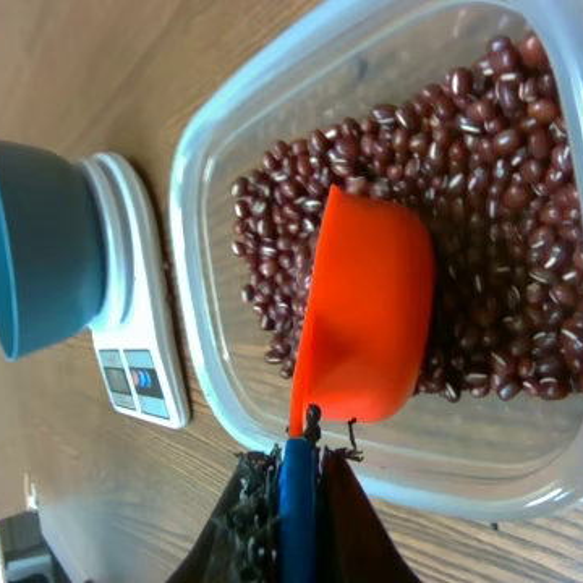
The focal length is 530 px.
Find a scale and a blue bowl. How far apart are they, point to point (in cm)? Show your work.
Scale: at (133, 342), depth ≈ 40.9 cm
Blue bowl: at (36, 217), depth ≈ 33.8 cm
Offset across the image ≈ 9.6 cm
Depth offset = 40.9 - 33.8 = 7.1 cm
Straight-line distance = √(offset across the image² + depth offset²) = √(9.6² + 7.1²) = 11.9 cm
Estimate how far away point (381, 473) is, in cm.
13.1
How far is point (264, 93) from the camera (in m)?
0.15
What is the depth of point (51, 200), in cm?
34.8
